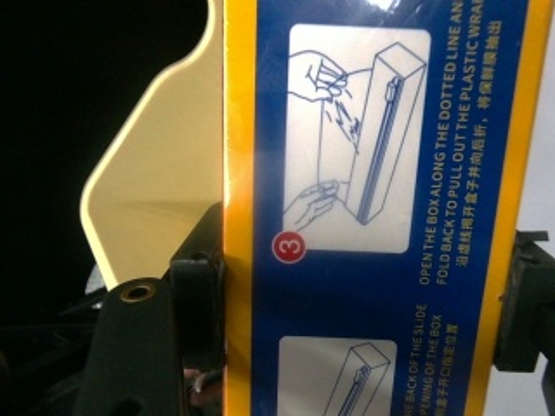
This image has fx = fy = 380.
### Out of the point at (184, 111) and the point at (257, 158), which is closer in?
The point at (257, 158).

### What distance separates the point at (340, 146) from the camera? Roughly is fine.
7 cm.

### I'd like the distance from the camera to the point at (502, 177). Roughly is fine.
7 cm.

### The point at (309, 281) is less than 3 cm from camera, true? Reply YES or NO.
NO.

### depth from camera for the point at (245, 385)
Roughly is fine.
8 cm.

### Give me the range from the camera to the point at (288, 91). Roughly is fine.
7 cm.

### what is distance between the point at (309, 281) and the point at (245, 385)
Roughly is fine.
3 cm.

